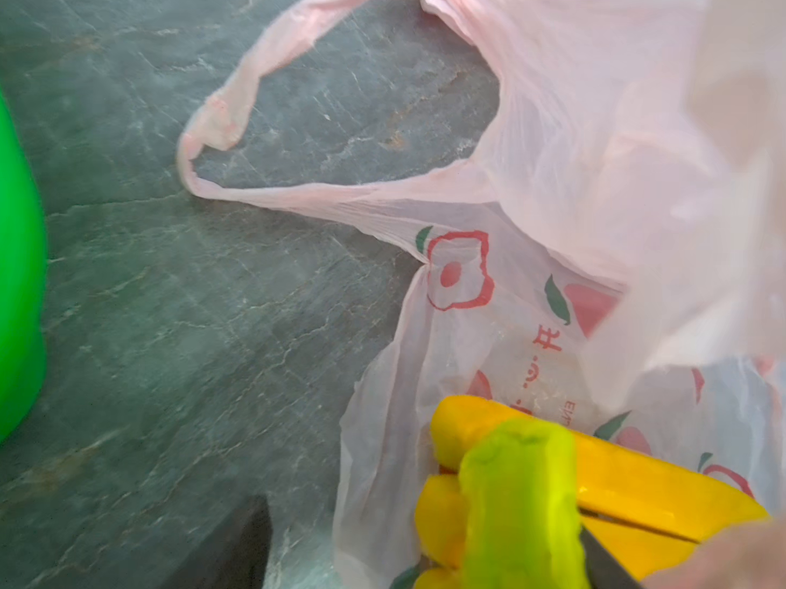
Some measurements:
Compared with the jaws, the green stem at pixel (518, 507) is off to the right.
